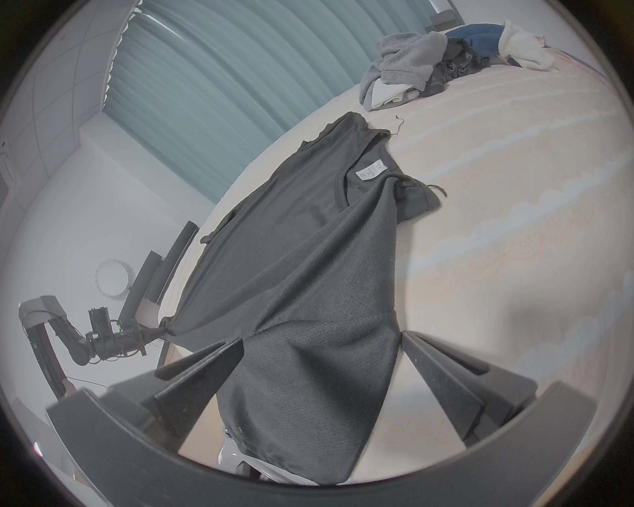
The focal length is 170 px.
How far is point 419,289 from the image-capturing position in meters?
0.092

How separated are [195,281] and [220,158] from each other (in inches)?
77.53

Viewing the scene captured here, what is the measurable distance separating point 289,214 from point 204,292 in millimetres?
234

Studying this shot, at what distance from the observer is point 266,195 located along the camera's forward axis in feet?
1.173

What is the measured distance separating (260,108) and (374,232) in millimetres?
1770

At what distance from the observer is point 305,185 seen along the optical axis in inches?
10.05

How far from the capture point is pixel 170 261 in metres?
1.778

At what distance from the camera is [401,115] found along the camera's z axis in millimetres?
215

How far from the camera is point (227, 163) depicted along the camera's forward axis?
5.738 ft

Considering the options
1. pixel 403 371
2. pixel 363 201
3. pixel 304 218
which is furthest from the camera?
pixel 304 218

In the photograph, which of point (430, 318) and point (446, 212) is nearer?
point (430, 318)

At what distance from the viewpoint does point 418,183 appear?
119 millimetres

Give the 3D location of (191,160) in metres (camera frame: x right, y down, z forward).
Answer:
(-1.607, -1.187, 1.712)

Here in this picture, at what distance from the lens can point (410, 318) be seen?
87 millimetres

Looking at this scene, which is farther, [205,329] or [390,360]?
[205,329]

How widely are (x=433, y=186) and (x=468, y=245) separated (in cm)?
6.2

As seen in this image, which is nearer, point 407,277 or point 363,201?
point 407,277

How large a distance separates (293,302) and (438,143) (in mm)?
214

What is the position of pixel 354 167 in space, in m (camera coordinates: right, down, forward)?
(0.047, -0.108, 0.198)

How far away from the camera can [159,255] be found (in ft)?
5.596

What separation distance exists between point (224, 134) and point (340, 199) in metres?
1.990

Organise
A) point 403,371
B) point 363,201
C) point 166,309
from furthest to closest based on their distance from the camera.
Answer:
point 166,309
point 363,201
point 403,371

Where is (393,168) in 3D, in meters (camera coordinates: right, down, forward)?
(0.079, -0.087, 0.156)
